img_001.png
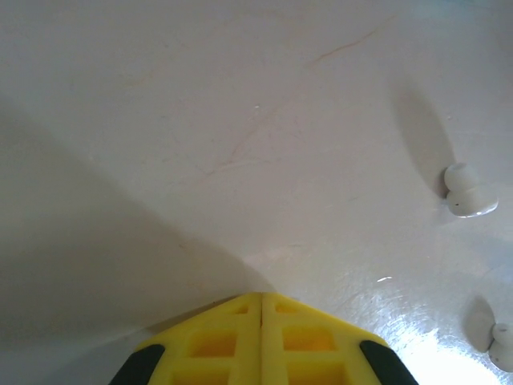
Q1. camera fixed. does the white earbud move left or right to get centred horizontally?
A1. Left.

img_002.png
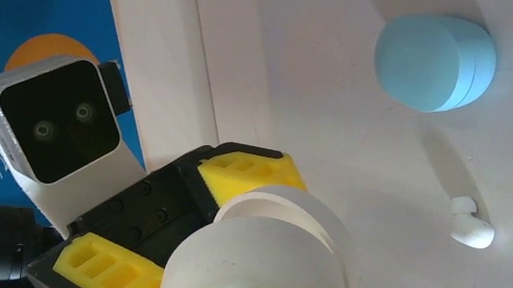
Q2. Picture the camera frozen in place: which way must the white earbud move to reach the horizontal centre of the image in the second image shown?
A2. Left.

